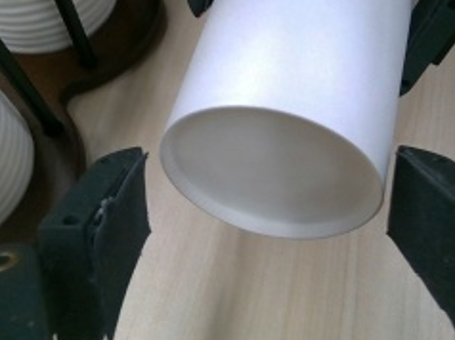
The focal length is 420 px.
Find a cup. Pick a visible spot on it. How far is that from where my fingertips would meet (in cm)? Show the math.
Where the fingertips would meet: pixel (265, 177), depth ≈ 11.4 cm
Cup: pixel (278, 136), depth ≈ 8.7 cm
Forward = object depth - fingertip depth = 8.7 - 11.4 = -2.7 cm
Right of the fingertips ≈ 0.0 cm
Down from the fingertips ≈ -1.0 cm
Distance = √(forward² + right² + down²) = √((-2.7)² + 0.0² + (-1.0)²) = 2.9 cm
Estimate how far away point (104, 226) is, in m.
0.071
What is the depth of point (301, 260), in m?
0.170
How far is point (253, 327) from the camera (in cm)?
15.8
